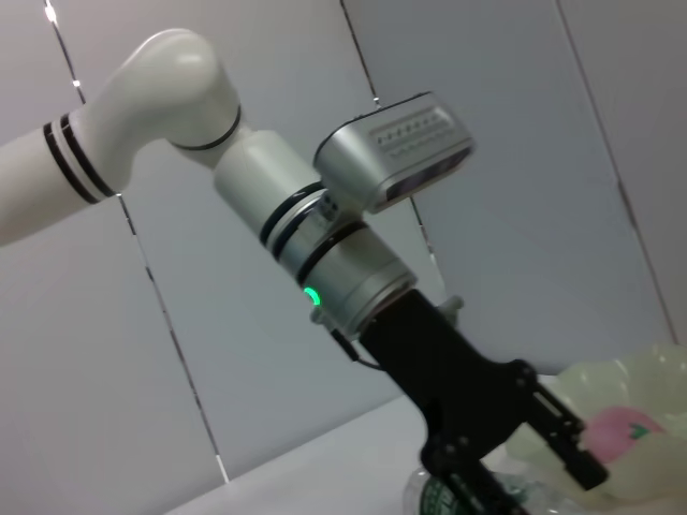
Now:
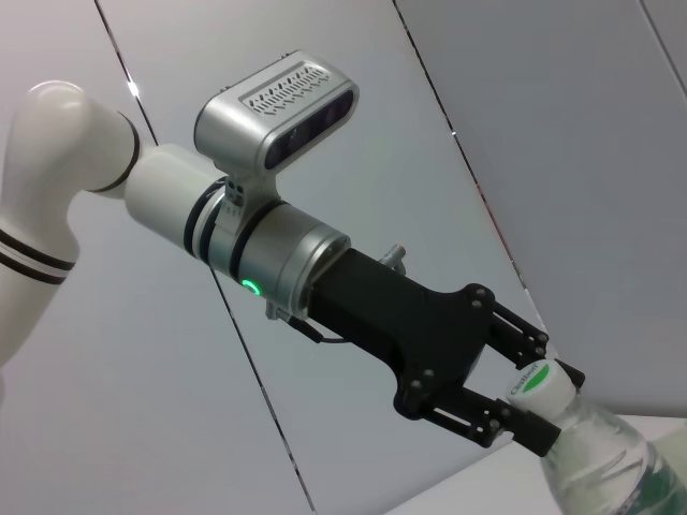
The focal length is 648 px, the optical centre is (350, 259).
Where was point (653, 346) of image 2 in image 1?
[539, 308]
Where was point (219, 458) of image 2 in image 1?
[128, 403]
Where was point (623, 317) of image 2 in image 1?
[515, 281]
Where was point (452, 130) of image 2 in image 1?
[375, 96]
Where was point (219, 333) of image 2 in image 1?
[132, 280]
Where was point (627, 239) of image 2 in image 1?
[524, 210]
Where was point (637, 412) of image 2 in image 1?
hidden
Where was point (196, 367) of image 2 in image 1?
[107, 313]
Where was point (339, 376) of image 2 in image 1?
[252, 327]
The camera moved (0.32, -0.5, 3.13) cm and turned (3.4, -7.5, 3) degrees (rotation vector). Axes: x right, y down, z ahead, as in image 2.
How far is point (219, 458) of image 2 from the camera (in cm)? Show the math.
Same point in image 1: (128, 403)
Lens distortion: small
Without the rotation = (128, 403) rotated by (-3.4, 7.5, -3) degrees = (225, 447)
Shift in y = 447 - 458 = -11 px
Pixels from centre = 447 - 259 = 188 px
Depth = (focal length * move down - pixels from centre * move ahead) / shift = (648 * (-0.5) - 188 * 3.13) / (-11) = (-324 - 588.44) / (-11) = -912.44 / (-11) = 82.9 cm
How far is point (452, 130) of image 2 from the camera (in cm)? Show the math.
Same point in image 1: (375, 96)
Lens distortion: small
Without the rotation = (375, 96) rotated by (-3.4, 7.5, -3) degrees = (452, 131)
Shift in y = 131 - 130 = 1 px, too small to triangulate
Depth ≈ 96.5 cm
